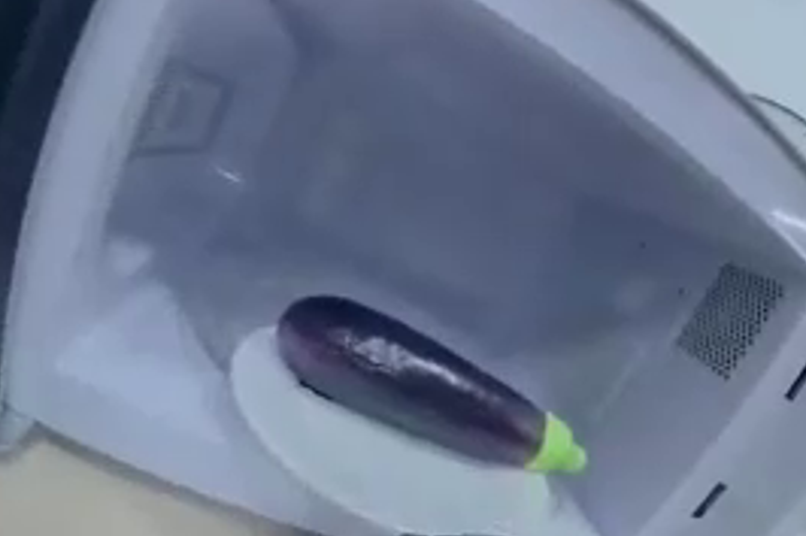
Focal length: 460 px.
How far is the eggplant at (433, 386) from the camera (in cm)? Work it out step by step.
True size ≈ 4.1 cm
Edge pixels: (410, 436), (450, 351)
Size in pixels = √((450 − 410)² + (436 − 351)²) = 94 px
Distance = focal length × true size / size in pixels = 460 × 4.1 / 94 = 20.1 cm
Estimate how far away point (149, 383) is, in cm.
16.7
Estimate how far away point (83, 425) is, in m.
0.154
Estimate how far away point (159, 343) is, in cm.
19.2
